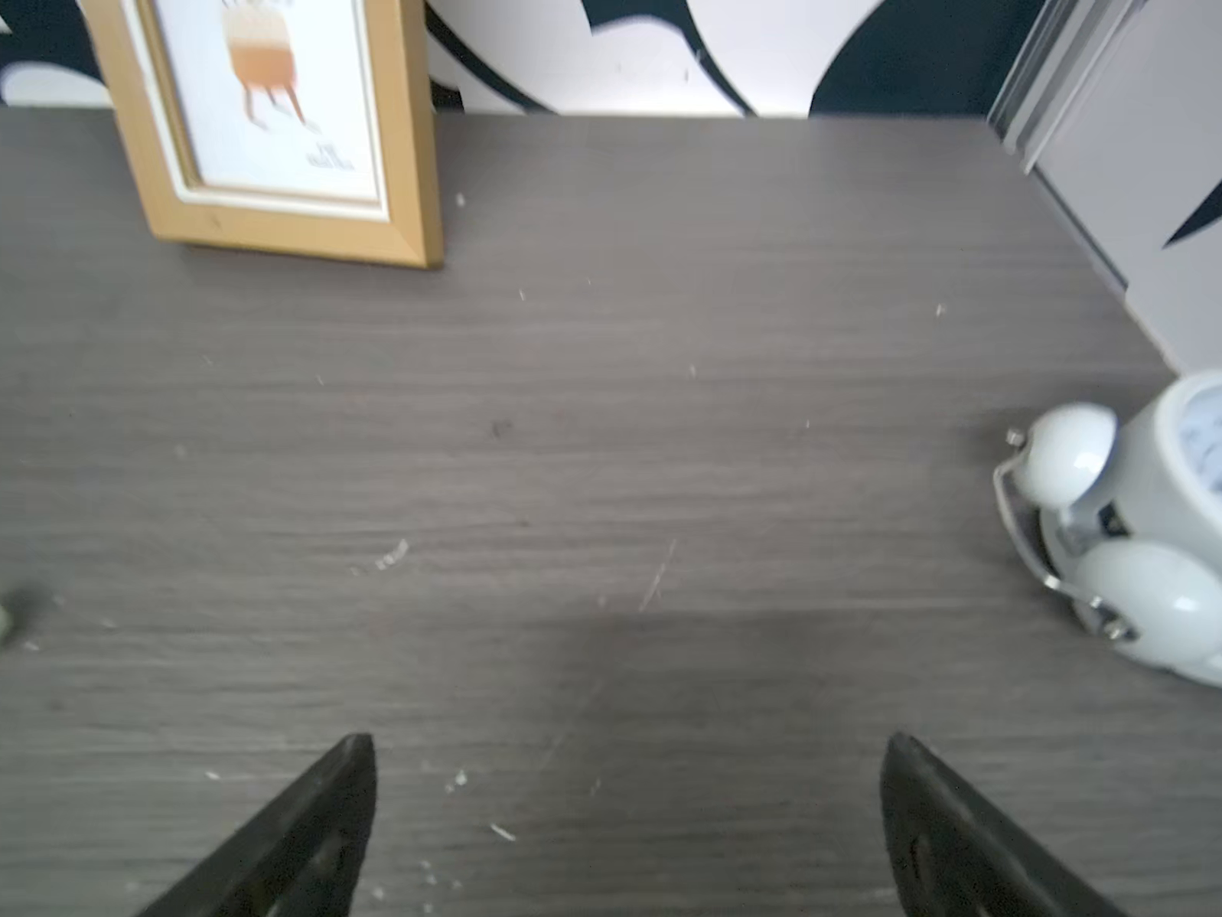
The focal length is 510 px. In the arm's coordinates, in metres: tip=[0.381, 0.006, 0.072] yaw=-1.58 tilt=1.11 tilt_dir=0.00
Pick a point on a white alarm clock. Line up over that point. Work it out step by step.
White alarm clock: at (1215, 526)
Going straight down, the gripper lands at: (640, 796)
Error right in the image ≈ 0.155 m
Error up in the image ≈ 0.055 m
Image right, in the arm's axes = (cos(yaw), sin(yaw)) = (cos(-1.58), sin(-1.58)) = (-0.009, -1.000)
Image up, in the arm's axes = (-sin(yaw), cos(yaw)) = (1.000, -0.009)
Move = error right × image right + error up × image up = 0.155 × (-0.009, -1.000) + 0.055 × (1.000, -0.009) = (0.054, -0.155) m
New position = tip + move = (0.381, 0.006) + (0.054, -0.155) = (0.435, -0.149) m
Length of the move = √(0.054² + (-0.155)²) = 0.164 m
Lined up to begin with (within 0.02 m)? 0.164 ≥ 0.02, so no
